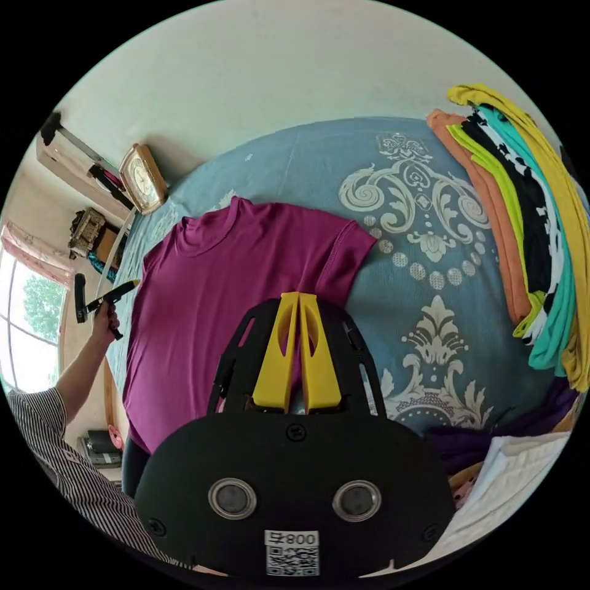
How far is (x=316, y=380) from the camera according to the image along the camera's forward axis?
0.218 feet

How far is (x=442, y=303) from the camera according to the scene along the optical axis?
13.0 centimetres

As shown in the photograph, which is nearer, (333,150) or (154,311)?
(333,150)

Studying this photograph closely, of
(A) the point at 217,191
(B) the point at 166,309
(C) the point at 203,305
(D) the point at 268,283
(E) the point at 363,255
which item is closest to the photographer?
(E) the point at 363,255

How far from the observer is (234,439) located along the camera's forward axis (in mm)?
41

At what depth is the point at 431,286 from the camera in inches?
5.46

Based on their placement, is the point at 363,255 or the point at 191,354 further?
the point at 191,354

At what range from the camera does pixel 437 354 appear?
12.1 cm

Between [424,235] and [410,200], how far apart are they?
5.7 centimetres

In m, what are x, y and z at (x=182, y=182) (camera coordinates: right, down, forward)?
(-0.459, -0.474, 0.504)

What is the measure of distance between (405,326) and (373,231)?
0.360ft

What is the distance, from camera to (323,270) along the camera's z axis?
6.98 inches

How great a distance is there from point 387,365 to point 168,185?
99.0 centimetres

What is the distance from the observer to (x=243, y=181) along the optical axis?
307 mm

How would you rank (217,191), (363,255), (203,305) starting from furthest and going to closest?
(217,191), (203,305), (363,255)

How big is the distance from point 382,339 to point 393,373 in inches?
1.31

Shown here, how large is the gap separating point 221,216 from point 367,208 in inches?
10.16

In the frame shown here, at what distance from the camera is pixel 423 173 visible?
0.550 feet

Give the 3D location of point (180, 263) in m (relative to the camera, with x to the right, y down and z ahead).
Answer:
(-0.245, -0.079, 0.313)

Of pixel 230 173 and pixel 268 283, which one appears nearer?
pixel 268 283

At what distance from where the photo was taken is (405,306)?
144 mm

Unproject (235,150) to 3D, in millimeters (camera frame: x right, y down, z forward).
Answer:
(-191, -466, 392)

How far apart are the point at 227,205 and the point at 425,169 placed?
358 mm
